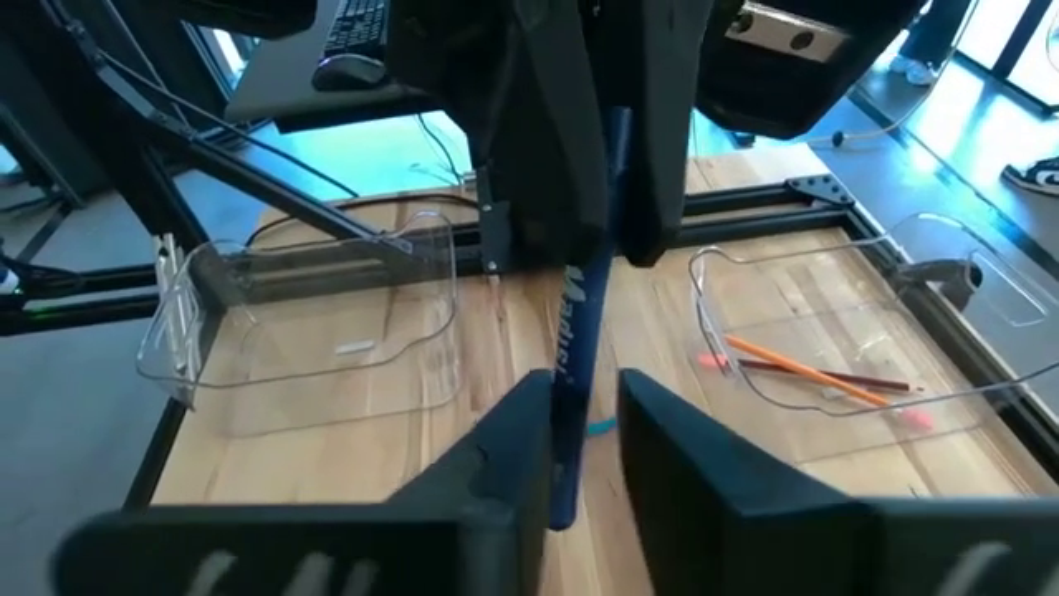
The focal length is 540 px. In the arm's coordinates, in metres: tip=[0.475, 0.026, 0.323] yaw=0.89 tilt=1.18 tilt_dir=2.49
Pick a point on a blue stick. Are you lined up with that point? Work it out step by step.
Blue stick: at (570, 381)
Where the gripper would land if lowered vertically: (591, 389)
Offset right in the image ≈ -0.004 m
Offset up in the image ≈ 0.000 m
Image right, in the arm's axes = (cos(yaw), sin(yaw)) = (cos(0.89), sin(0.89)) = (0.629, 0.777)
Image up, in the arm's axes = (-sin(yaw), cos(yaw)) = (-0.777, 0.629)
Move = offset right × image right + offset up × image up = -0.004 × (0.629, 0.777) + 0.000 × (-0.777, 0.629) = (-0.003, -0.003) m
Target = tip + move = (0.475, 0.026) + (-0.003, -0.003) = (0.472, 0.023) m
Distance to move = √((-0.003)² + (-0.003)²) = 0.004 m
Lined up (within 0.02 m)? 0.004 < 0.02, so yes
